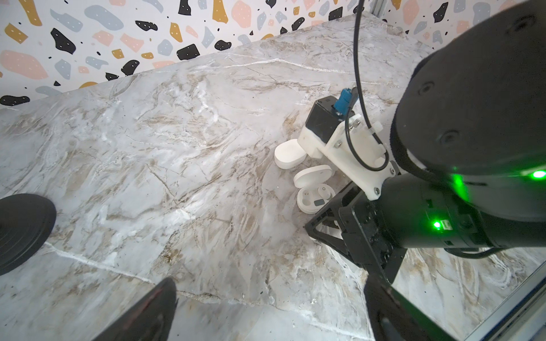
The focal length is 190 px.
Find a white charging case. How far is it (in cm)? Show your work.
Pixel: (315, 193)
Edge pixels: (298, 192), (331, 187)
Apparent span = sqrt((331 - 298)^2 + (192 - 187)^2) = 33 px
True span: about 5.3 cm
Depth = focal length * true span / apparent span = 190 * 5.3 / 33 = 30.5 cm
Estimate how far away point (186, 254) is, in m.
0.27
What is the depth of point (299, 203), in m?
0.29
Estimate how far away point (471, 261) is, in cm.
26.1
